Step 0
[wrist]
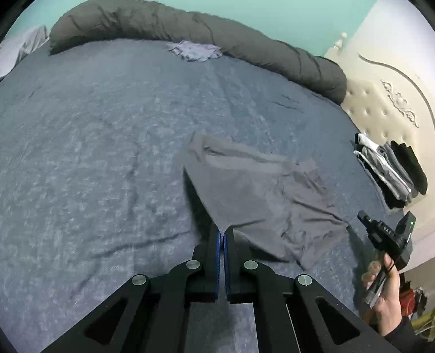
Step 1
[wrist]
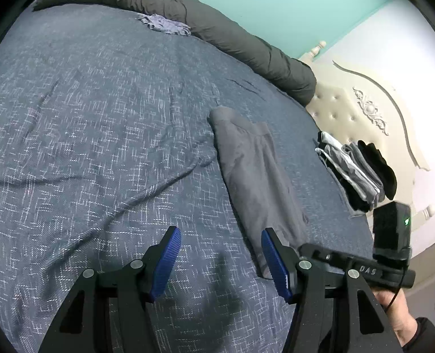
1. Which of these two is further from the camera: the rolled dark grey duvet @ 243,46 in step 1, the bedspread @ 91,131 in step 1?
The rolled dark grey duvet
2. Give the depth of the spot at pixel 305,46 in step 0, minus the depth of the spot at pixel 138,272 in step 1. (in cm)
85.0 centimeters
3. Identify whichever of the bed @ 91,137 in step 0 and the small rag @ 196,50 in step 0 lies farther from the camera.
The small rag
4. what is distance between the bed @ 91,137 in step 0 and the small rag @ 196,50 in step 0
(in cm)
57.6 centimeters
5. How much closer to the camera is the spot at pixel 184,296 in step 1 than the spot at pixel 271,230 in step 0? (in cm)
14.6 centimeters
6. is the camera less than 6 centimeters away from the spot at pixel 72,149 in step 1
No
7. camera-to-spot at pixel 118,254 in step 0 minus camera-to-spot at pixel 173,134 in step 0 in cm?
-13.1 centimeters
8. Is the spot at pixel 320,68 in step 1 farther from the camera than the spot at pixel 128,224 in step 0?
Yes
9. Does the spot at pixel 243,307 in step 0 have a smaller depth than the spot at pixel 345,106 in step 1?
Yes
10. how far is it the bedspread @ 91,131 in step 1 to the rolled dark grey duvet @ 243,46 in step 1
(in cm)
86.5 centimeters
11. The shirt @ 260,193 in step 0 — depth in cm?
30.2 centimeters
